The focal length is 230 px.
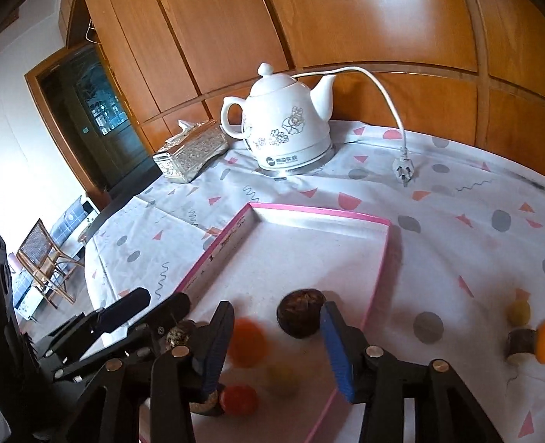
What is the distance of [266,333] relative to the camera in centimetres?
19.1

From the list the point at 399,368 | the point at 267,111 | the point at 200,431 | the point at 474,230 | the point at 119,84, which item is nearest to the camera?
the point at 399,368

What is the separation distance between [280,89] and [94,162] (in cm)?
393.0

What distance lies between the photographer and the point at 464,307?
14.3cm

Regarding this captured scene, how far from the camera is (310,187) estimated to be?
1.106 feet

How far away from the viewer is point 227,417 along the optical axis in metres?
0.137

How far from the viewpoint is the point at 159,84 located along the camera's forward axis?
745 mm

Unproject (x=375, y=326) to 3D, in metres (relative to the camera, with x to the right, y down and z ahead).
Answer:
(0.085, 0.085, 0.164)

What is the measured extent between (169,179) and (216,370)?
589 millimetres

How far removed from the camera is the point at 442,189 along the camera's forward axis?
0.256m

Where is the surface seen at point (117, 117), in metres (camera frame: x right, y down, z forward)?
(-2.700, -1.897, 3.114)

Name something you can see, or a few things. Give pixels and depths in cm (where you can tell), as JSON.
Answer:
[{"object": "blurred orange fruit", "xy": [246, 342]}, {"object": "pink-rimmed tray", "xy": [380, 272], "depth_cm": 17.3}, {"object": "blurred yellowish fruit", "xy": [282, 378], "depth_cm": 15.5}, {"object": "yellow-green fruit", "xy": [518, 311]}, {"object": "silver tissue box", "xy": [191, 154], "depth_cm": 52.1}, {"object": "white ceramic kettle", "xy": [286, 128], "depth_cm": 33.9}]

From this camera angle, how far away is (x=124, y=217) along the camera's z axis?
0.526m

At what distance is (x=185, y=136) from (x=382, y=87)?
0.438m

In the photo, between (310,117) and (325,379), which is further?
(310,117)

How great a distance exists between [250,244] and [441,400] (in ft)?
0.860

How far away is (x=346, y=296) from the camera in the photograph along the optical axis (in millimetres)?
195
